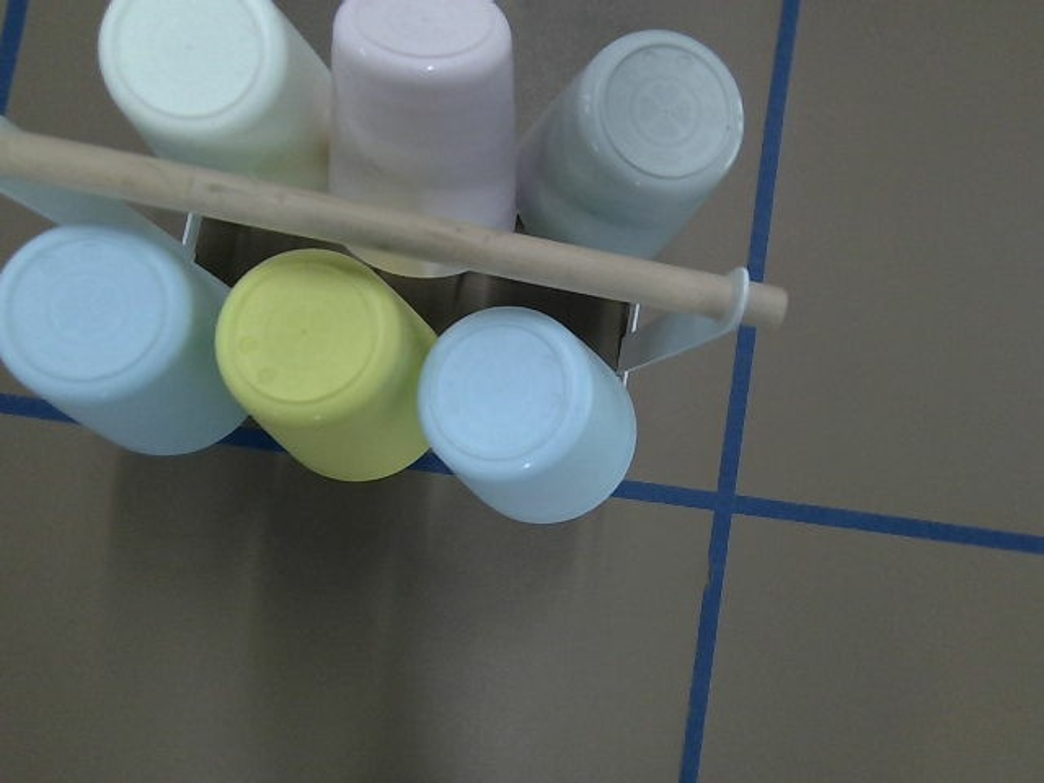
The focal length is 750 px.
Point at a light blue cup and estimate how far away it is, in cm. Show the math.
Location: (106, 317)
Opposite edges: (78, 420), (174, 257)
Size in pixels = sqrt((174 - 78)^2 + (420 - 257)^2) = 189 px
True size ≈ 6.0 cm
Depth = focal length * true size / size in pixels = 750 * 6.0 / 189 = 23.8 cm
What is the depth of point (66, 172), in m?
0.213
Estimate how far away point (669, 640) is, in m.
0.393
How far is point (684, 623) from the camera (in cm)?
39.4
